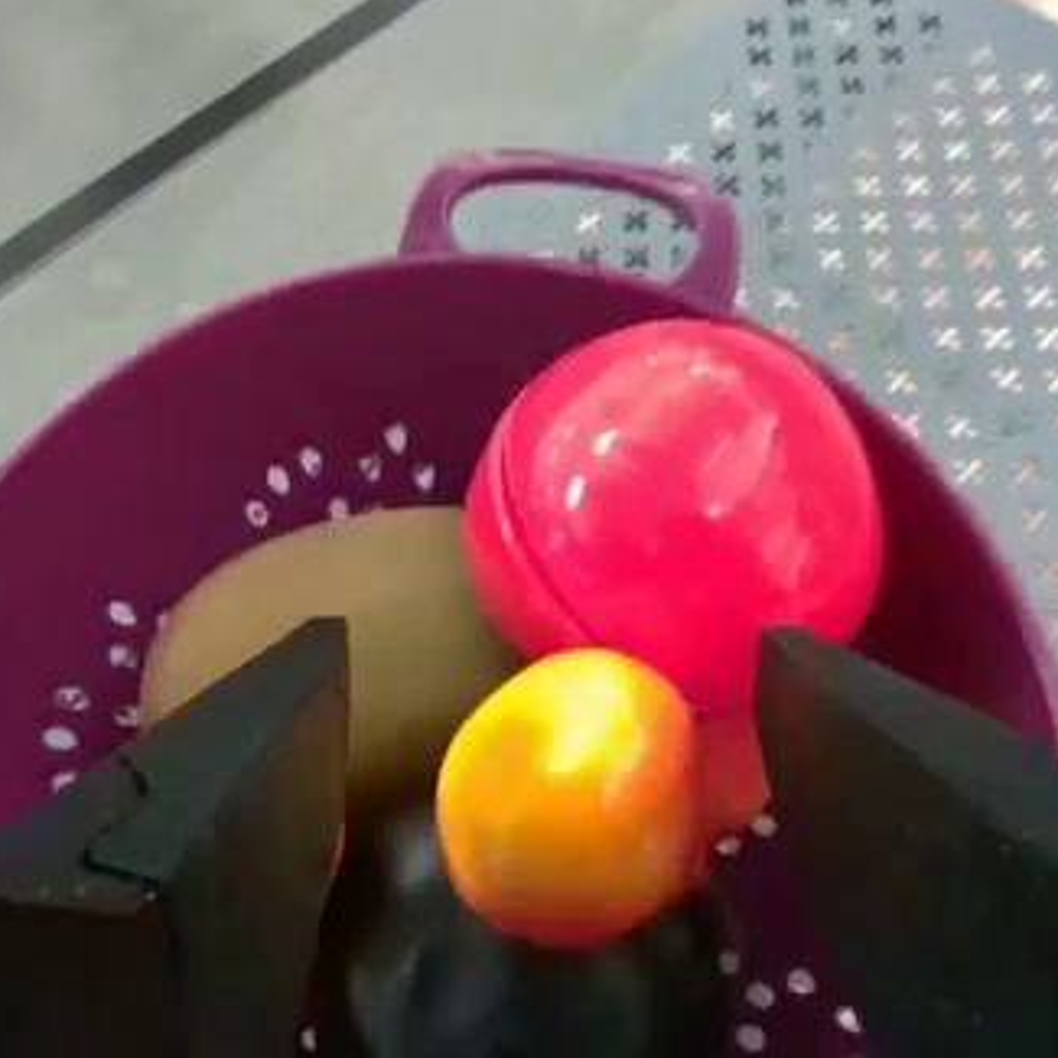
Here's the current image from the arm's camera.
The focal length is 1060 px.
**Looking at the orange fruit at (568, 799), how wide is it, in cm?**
2.9 cm

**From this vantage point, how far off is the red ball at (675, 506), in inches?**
4.9 in

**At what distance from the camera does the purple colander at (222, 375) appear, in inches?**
6.5 in

